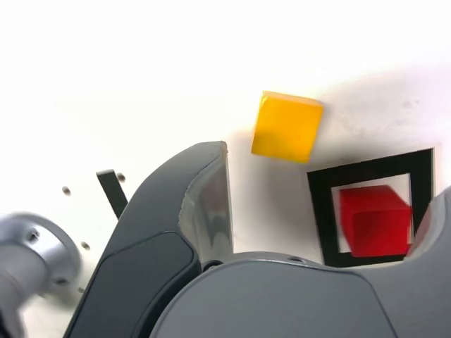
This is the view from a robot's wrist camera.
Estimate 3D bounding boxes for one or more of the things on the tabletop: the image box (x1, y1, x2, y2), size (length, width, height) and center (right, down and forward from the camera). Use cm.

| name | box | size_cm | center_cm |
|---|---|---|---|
| red cube | [340, 185, 412, 257] | [4.3, 4.3, 3.9] | [11.6, 4.0, 22.2] |

